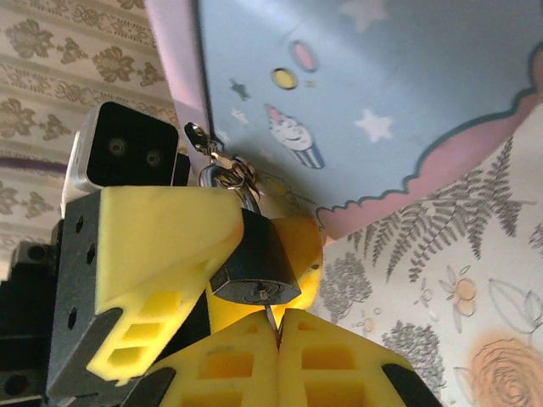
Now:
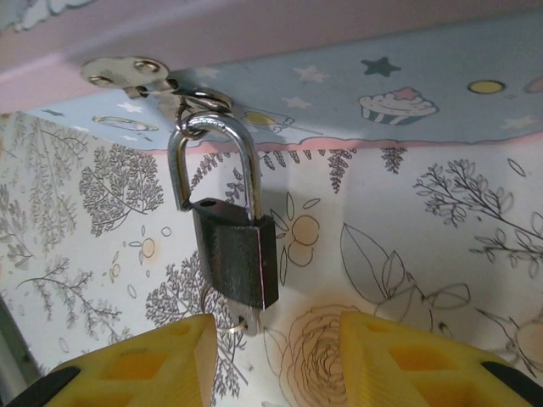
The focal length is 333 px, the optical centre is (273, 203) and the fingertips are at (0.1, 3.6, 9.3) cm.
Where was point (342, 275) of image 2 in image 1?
[498, 317]
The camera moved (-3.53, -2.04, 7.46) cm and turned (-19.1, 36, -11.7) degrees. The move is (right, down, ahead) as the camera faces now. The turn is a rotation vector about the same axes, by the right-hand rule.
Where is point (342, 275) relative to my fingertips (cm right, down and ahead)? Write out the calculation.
Same point in image 1: (498, 317)
Lens distortion: small
Without the rotation = (498, 317) rotated by (19.1, -36, 11.7) degrees = (246, 206)
Parallax in x = 246 - 342 = -96 px
Pixels from centre = 246 - 273 = -27 px
Depth = (focal length * move right - pixels from centre * move ahead) / parallax = (333 * (-3.53) - (-27) * 7.46) / (-96) = (-1175.49 - (-201.42)) / (-96) = -974.07 / (-96) = 10.1 cm
Right of the camera = (x - centre x) * depth / focal length = (342 - 273) * 10.1 / 333 = 2.1 cm
Down from the camera = (y - centre y) * depth / focal length = (275 - 203) * 10.1 / 333 = 2.2 cm
From the fingertips = (right, down, depth) - fingertips = (2.1, 2.2, 10.1) - (0.1, 3.6, 9.3) = (2.0, -1.4, 0.8) cm
Is that point where the fingertips would close? maybe
